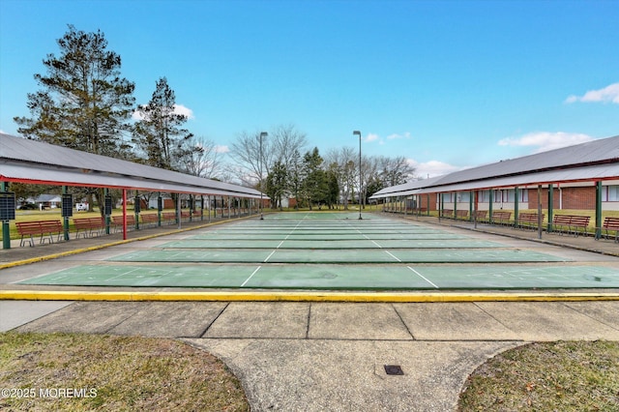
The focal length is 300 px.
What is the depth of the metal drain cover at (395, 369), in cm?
347.7
